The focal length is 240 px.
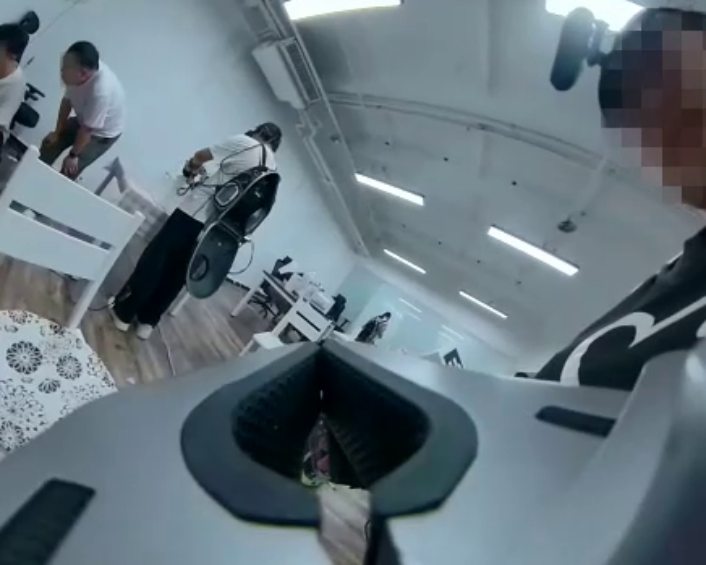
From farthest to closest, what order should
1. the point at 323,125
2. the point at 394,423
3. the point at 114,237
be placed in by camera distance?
the point at 323,125 > the point at 114,237 > the point at 394,423

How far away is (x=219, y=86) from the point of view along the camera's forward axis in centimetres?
191.3

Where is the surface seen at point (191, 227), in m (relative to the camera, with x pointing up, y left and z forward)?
(0.268, 0.860, 1.115)

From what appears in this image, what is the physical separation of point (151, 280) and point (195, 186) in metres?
0.60

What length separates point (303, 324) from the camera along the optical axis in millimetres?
2073

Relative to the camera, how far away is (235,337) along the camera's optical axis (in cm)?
228.4

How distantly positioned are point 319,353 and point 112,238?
2.253ft

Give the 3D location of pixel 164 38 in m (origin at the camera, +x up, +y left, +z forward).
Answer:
(2.281, 1.784, 1.175)

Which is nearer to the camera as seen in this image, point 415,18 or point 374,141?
point 415,18

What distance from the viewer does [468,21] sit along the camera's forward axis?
122.8 centimetres

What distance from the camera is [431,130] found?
97.67 inches

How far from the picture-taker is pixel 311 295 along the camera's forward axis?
2.83 metres

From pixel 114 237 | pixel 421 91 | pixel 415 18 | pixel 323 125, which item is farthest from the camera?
pixel 323 125

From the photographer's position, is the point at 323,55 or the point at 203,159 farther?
the point at 323,55

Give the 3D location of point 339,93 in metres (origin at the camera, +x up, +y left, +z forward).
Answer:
(2.422, 0.119, 2.555)

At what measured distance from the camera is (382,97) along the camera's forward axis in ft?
7.77

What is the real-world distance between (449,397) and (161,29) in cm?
315.1

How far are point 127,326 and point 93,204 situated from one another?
110.8 cm

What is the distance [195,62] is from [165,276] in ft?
7.71

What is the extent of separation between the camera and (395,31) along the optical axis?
155.9 cm

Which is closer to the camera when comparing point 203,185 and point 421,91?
point 203,185

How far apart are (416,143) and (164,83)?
3020 mm

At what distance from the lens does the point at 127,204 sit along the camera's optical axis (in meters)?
0.98
